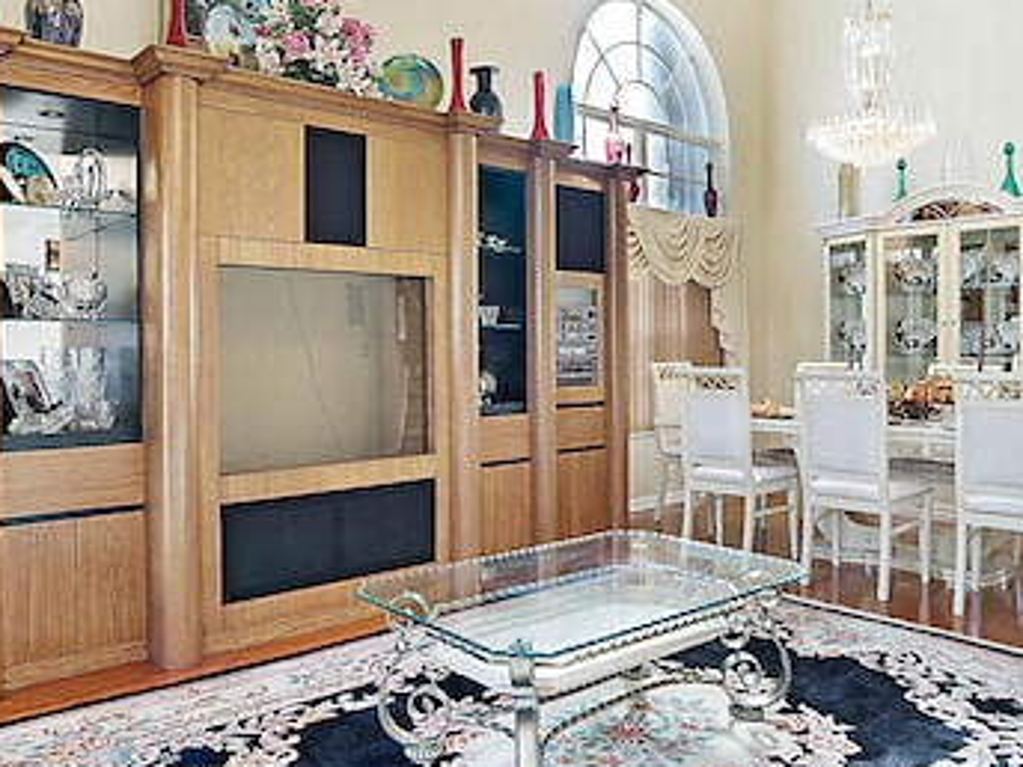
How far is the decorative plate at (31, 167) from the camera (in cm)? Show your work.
Edge pixels: (24, 141), (24, 202)
Real span ≈ 20.2 cm
Span in the image = 202 − 141 = 61 px
Focal length ≈ 880 px
Depth = focal length × real span / span in the image = 880 × 20.2 / 61 = 291.4 cm
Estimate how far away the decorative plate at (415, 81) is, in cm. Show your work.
Edge pixels: (378, 81), (444, 81)
Real span ≈ 28.5 cm
Span in the image = 444 − 378 = 66 px
Depth = focal length × real span / span in the image = 880 × 28.5 / 66 = 380.0 cm
